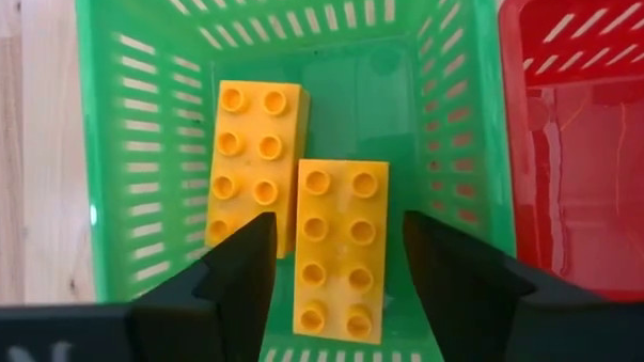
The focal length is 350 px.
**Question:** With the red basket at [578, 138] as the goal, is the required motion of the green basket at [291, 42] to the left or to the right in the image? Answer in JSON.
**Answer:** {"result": "right"}

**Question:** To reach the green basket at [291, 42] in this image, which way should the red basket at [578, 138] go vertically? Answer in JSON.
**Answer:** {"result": "up"}

